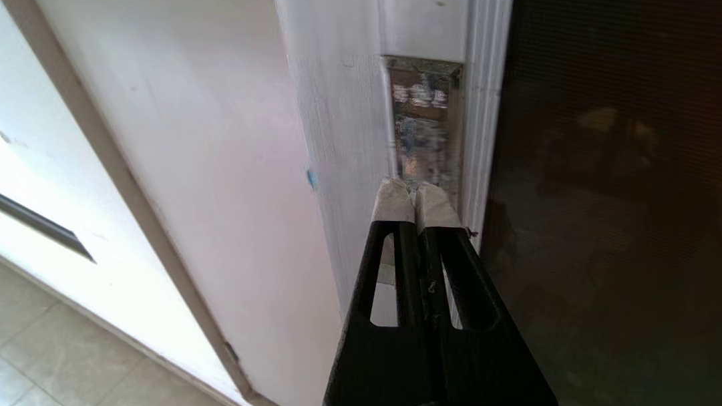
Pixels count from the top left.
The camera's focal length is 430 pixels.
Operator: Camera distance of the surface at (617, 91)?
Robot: Approximately 12.1 in.
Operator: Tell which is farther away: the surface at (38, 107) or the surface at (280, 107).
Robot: The surface at (38, 107) is more distant.
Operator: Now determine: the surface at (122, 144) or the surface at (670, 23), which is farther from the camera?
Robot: Looks like the surface at (122, 144).
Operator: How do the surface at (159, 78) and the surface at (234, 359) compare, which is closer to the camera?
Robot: The surface at (159, 78) is closest.
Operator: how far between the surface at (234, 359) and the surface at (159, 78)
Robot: Roughly 36.5 in.
